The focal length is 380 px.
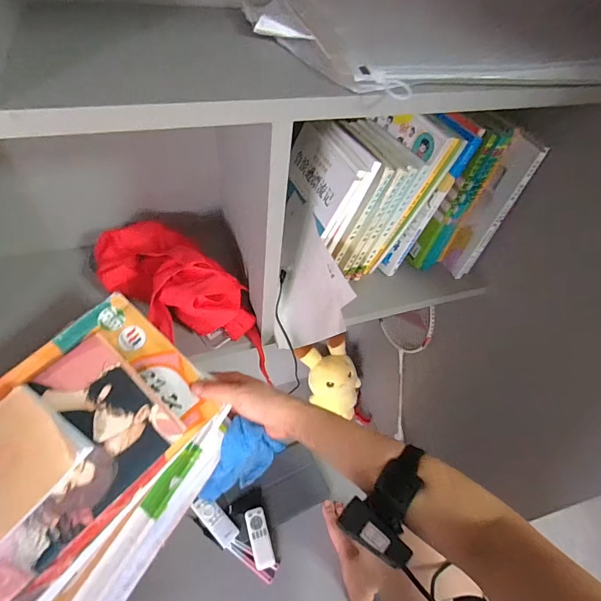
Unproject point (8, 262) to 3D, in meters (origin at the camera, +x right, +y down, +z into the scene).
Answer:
(-0.378, -0.049, 0.493)

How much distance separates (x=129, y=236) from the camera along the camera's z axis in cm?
52.6

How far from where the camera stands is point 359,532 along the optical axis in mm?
362

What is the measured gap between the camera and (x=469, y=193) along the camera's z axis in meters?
0.561

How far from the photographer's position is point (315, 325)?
1.706 ft

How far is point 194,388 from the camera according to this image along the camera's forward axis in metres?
0.417

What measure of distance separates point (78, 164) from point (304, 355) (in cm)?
73.3

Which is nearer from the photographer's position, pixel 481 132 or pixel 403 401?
pixel 481 132

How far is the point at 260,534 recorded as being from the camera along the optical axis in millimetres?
934

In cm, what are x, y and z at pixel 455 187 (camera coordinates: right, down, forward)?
(22.8, -16.5, 55.8)

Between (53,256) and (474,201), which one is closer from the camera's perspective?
(53,256)

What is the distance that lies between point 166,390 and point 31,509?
5.78 inches

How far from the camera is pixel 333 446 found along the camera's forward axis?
40.4cm

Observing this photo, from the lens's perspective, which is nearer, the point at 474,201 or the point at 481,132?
the point at 481,132

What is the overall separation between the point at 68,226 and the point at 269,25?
1.281 ft

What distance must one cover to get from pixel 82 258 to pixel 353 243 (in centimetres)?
40.6

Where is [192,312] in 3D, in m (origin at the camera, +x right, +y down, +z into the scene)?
(-0.137, 0.015, 0.483)

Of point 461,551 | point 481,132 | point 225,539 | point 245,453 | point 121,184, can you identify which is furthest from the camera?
point 225,539

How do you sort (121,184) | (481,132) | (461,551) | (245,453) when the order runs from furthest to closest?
(121,184), (481,132), (245,453), (461,551)

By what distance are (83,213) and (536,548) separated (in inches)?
25.57

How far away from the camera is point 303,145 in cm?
54.4

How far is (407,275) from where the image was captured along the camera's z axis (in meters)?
0.752

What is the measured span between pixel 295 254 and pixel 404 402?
0.595 meters
